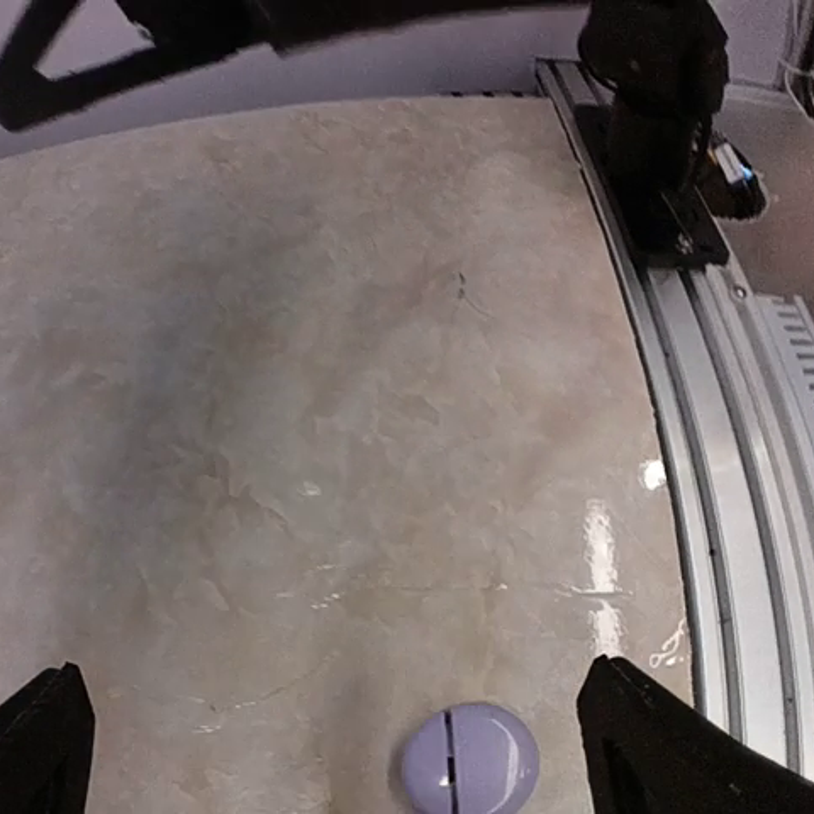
> How much farther forward along the gripper's axis is the metal rail than the fingertips? Answer in cm.
16.5 cm
> In this picture, the case is left of the gripper or right?
Right
> Up or down in my own frame, to aim at the case?
Down
> What's the horizontal offset of the metal rail from the tool tip in this view? Answer in cm.
20.7 cm to the right
> Along the approach vector, what's the offset from the TCP to the case? Answer in cm.
4.9 cm
